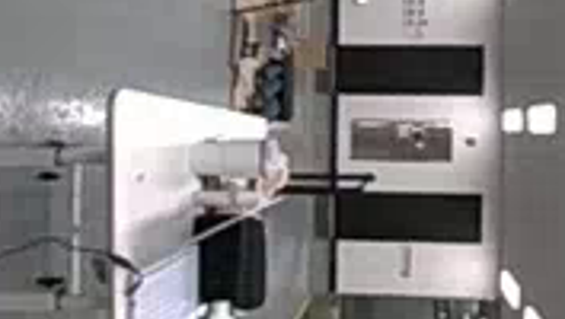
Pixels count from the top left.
depth to the point at <426, 183>:
31 ft
distance camera to the point at <419, 33>:
31 ft
farther of the point at <391, 65> and the point at <17, 65>:
the point at <391, 65>
depth of the point at <381, 247>:
32 ft
the point at <138, 298> depth:
4 ft
the point at <97, 68> z distance from camera:
9 ft
the point at <391, 65> to the point at <97, 68> dist:
23 ft
distance between the point at <426, 183> and the point at <138, 298>:
28 ft
